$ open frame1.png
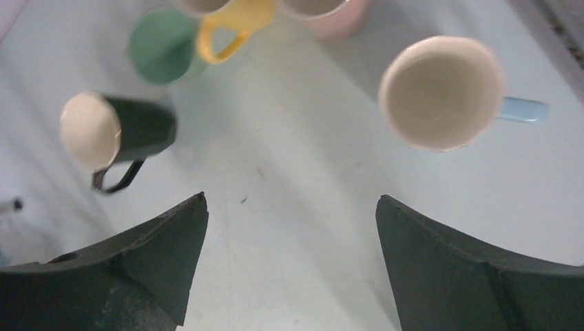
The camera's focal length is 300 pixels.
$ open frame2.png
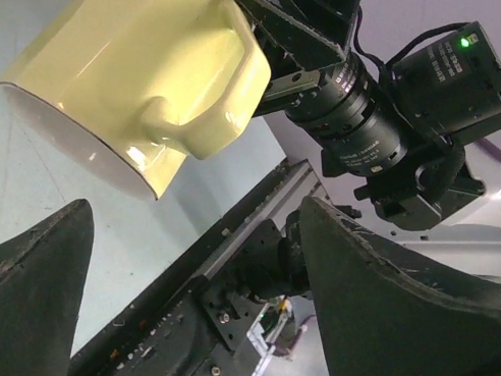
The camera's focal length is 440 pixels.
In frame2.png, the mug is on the left.
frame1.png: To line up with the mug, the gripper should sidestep right.
